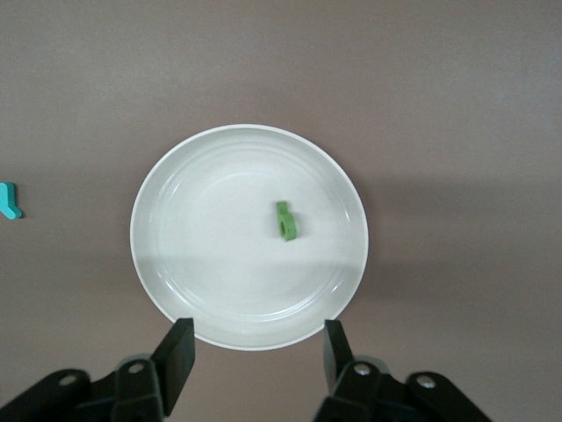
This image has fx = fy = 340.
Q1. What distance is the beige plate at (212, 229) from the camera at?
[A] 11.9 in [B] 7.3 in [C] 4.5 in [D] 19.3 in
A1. A

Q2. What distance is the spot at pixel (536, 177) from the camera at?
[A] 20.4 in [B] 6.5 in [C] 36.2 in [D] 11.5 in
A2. D

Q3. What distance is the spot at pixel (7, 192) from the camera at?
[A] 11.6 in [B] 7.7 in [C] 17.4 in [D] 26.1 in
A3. A

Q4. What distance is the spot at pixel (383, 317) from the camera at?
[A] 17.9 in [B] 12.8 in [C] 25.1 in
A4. B

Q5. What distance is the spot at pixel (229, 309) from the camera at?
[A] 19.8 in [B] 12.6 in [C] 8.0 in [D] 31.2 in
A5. B

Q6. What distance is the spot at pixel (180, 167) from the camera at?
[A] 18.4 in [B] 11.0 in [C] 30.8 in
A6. B

